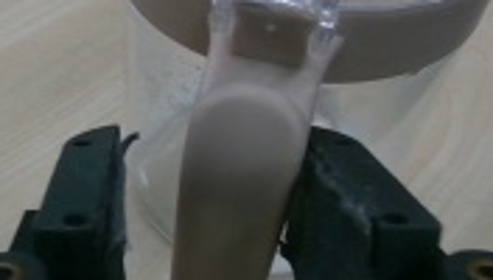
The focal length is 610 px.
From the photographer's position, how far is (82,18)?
233 mm

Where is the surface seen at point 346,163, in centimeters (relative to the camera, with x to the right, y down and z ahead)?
(1.4, 0.3, 9.1)

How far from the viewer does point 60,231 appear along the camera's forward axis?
0.071 metres

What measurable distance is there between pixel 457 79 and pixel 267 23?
17.2 centimetres

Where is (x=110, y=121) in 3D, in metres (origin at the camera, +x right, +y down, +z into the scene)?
(-0.046, -0.006, 0.199)

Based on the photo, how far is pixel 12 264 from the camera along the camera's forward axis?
6.8 centimetres

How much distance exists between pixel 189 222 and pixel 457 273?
35 mm

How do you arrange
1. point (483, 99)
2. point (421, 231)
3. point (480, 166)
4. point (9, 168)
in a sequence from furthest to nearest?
1. point (483, 99)
2. point (480, 166)
3. point (9, 168)
4. point (421, 231)

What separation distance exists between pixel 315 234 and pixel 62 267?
3.7 cm

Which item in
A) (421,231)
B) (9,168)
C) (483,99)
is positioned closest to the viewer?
(421,231)

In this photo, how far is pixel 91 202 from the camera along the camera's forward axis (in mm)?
78

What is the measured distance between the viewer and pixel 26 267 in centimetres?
6.8

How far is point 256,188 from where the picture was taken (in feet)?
0.273

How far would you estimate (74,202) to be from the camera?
77 millimetres

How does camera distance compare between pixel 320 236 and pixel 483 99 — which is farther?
pixel 483 99

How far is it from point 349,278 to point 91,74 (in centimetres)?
15.5

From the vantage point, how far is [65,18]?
0.759 ft

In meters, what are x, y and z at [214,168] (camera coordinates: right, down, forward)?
(-0.005, 0.004, 0.082)

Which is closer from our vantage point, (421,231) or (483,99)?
(421,231)

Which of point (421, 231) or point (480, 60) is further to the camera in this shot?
point (480, 60)

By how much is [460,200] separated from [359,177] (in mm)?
123

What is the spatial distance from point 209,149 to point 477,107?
17.0 centimetres

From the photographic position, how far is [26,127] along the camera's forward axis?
193 millimetres
